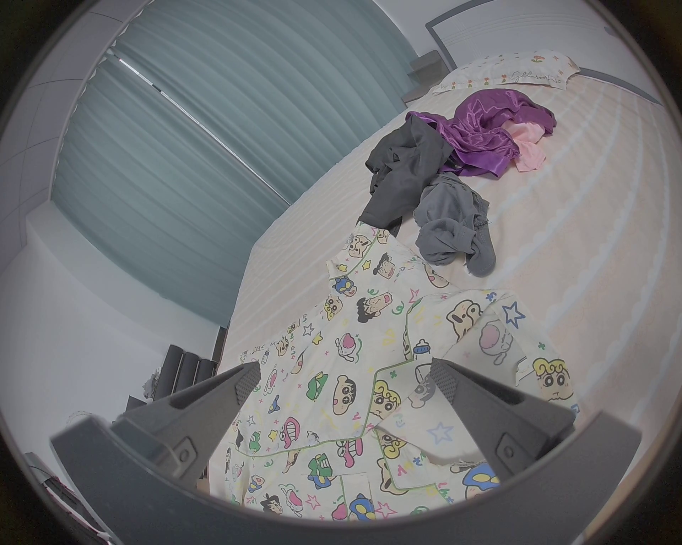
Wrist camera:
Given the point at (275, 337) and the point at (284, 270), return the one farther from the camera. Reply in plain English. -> Of the point at (275, 337) and the point at (284, 270), the camera is farther from the point at (284, 270).
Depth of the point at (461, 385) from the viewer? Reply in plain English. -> The estimated depth of the point at (461, 385) from the camera is 2.4 inches.
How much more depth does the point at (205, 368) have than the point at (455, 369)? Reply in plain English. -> The front-to-back separation from the point at (455, 369) back to the point at (205, 368) is 56.8 inches.
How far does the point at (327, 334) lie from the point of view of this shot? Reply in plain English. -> The picture puts the point at (327, 334) at a depth of 11.9 inches.
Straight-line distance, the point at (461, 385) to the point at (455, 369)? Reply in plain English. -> Measured in 3D, the distance from the point at (461, 385) to the point at (455, 369) is 0.3 inches.
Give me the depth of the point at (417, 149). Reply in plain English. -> In camera coordinates, the point at (417, 149) has a depth of 11.1 inches.
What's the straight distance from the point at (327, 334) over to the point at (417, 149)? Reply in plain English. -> The real-world distance between the point at (327, 334) and the point at (417, 149) is approximately 14.5 inches.
